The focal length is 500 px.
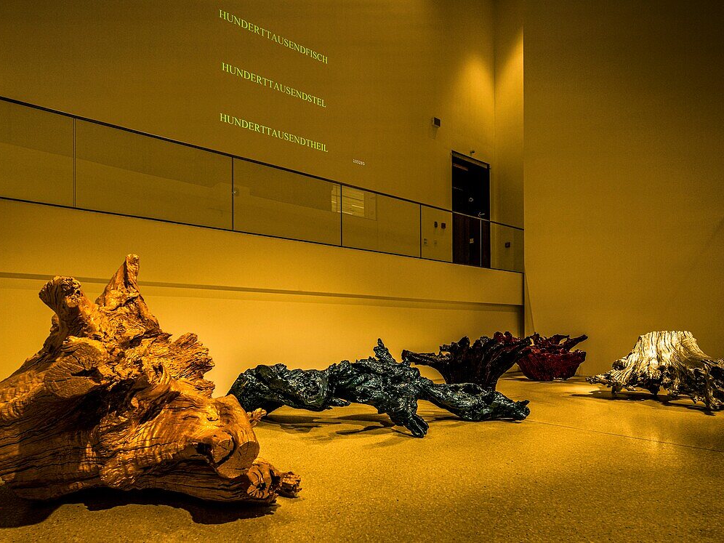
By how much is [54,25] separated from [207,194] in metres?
2.18

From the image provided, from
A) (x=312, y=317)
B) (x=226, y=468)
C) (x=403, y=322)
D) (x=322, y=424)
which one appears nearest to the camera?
(x=226, y=468)

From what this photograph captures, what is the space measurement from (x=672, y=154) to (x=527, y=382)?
3.19 m

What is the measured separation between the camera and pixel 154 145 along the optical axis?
4.44 meters

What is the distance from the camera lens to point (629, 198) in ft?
20.6

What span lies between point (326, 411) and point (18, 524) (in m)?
2.35

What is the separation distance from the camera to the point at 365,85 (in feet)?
24.8

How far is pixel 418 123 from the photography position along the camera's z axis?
8.46 metres

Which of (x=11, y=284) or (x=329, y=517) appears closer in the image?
(x=329, y=517)

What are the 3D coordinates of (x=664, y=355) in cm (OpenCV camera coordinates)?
(258, 72, 431)

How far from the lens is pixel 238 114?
19.6 feet

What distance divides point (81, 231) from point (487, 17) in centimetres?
927

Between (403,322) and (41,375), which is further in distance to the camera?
(403,322)

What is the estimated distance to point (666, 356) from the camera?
4.28 metres

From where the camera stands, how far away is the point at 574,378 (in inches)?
250

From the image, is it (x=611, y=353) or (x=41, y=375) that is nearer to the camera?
(x=41, y=375)

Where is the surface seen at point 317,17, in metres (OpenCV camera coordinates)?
(-0.62, -3.48, 6.87)

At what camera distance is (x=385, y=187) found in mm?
7884

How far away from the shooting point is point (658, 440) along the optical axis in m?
2.78

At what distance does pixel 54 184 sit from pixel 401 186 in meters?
5.43

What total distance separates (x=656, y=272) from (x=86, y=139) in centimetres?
614

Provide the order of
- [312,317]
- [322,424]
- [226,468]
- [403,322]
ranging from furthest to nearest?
[403,322] → [312,317] → [322,424] → [226,468]

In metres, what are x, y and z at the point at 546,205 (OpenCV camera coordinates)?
(2.58, -0.93, 7.05)
